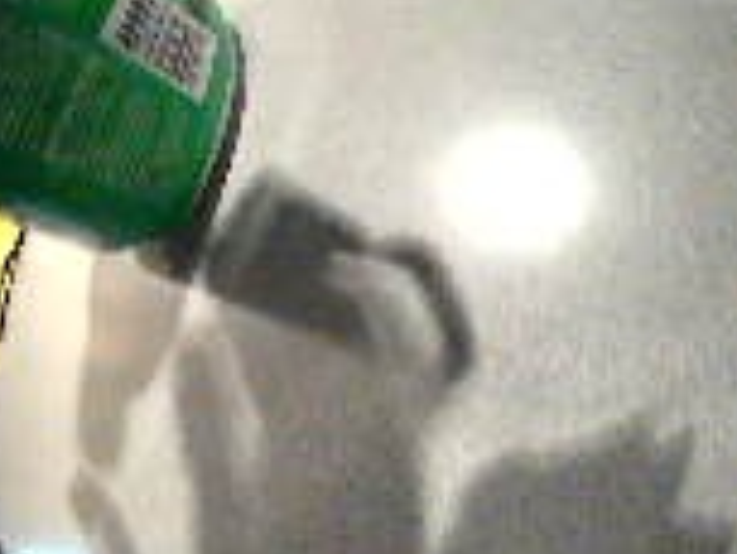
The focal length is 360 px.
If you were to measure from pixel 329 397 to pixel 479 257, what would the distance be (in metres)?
0.04

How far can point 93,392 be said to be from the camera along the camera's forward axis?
115 millimetres

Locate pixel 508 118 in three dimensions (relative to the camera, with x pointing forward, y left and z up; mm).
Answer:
(72, -31, 32)

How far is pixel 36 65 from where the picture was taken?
45mm

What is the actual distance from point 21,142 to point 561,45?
0.12 meters

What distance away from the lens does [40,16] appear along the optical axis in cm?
4.1

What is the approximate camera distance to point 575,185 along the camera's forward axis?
6.5 cm

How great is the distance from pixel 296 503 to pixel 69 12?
122mm

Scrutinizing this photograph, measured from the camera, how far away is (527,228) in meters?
0.07

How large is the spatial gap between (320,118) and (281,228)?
3.3 centimetres

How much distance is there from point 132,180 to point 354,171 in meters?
0.06

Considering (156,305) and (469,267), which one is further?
(156,305)

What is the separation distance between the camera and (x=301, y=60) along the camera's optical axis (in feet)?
0.33

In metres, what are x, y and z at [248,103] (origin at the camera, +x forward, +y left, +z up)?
(0.107, 0.039, 0.058)

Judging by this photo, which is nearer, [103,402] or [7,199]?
[7,199]

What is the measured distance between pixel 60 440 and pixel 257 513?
0.383 ft

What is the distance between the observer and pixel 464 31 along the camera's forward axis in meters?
0.08

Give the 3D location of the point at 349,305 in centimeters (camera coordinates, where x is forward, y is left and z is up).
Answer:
(8.0, 0.4, -0.6)

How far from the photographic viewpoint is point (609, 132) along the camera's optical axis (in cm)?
6.4

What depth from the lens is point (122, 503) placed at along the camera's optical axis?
0.10 meters
